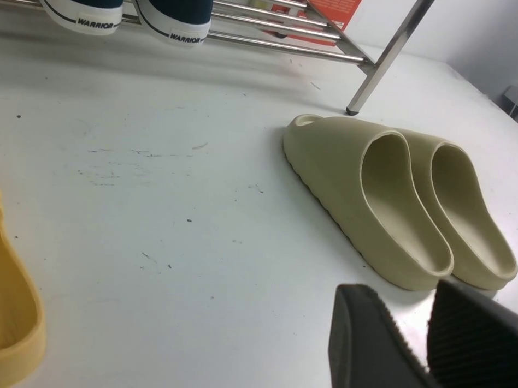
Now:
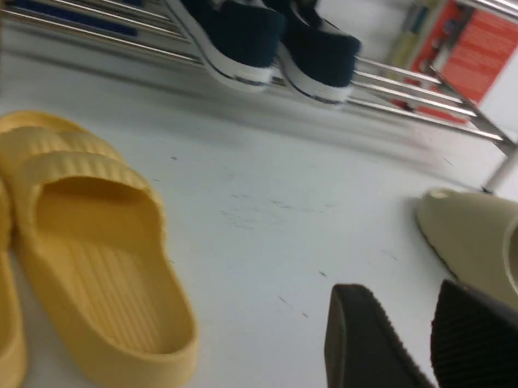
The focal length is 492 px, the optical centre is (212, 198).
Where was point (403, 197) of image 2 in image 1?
[271, 128]
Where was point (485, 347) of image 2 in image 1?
on the gripper
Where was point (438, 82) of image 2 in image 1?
[304, 6]
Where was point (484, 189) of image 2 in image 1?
[348, 110]
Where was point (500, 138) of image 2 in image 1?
[361, 59]
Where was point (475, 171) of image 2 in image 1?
[341, 93]
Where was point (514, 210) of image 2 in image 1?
[369, 131]
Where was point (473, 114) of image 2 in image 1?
[337, 37]
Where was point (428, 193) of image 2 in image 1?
[294, 122]
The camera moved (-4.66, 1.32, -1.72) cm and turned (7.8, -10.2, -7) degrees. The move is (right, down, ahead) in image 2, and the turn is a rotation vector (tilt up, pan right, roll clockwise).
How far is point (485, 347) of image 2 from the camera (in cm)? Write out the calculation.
Match in image 1: it moves with the camera, so can't triangulate
Estimated depth ≈ 9.6 cm
